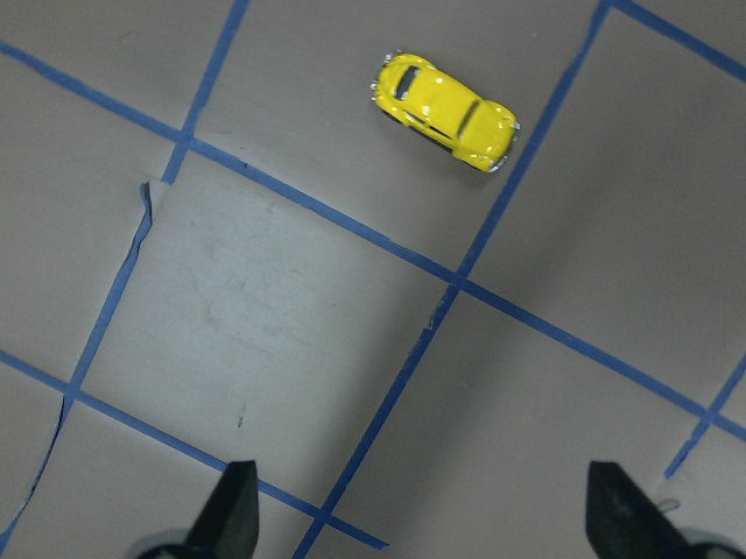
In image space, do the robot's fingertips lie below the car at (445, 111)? yes
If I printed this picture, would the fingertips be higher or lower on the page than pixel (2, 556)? higher
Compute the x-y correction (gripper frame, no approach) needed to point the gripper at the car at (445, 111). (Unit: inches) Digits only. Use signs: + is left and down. [-1.4, -6.0]
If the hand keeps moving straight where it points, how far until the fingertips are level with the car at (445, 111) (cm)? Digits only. 23.4
